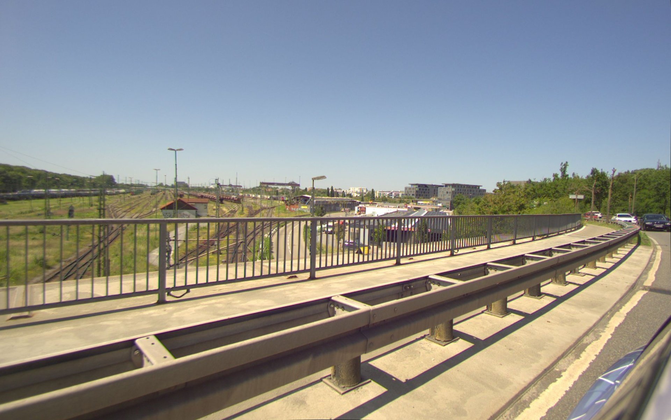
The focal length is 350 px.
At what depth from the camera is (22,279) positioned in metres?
35.2

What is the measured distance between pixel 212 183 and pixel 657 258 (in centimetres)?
4985

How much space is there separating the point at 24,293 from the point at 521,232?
39954 mm

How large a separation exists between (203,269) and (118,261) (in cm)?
943

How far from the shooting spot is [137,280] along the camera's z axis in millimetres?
36619

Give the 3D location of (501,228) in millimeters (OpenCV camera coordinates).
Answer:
(5507, 687, 11184)

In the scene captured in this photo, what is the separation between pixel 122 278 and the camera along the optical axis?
3701 centimetres

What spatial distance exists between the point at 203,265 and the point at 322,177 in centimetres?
3053

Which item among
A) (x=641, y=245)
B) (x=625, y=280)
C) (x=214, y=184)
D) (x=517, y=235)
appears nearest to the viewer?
(x=625, y=280)

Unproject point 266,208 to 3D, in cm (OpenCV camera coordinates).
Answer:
(-1421, 40, 7673)

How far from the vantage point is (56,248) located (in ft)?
158

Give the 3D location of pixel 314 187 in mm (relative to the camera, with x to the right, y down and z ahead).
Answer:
(-934, -987, 19078)

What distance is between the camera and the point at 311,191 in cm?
1903

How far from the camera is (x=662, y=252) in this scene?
1204 centimetres

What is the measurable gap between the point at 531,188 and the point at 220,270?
65.8 meters

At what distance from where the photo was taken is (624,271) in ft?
25.4

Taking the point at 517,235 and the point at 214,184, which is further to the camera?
the point at 214,184

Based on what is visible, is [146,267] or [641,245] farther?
[146,267]

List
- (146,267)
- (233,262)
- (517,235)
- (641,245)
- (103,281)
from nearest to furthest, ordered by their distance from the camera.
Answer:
(517,235), (641,245), (103,281), (146,267), (233,262)

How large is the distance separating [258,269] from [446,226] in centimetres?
3689

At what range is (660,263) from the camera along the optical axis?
938 centimetres

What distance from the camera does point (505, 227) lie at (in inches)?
451

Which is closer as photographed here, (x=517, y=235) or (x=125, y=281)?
(x=517, y=235)
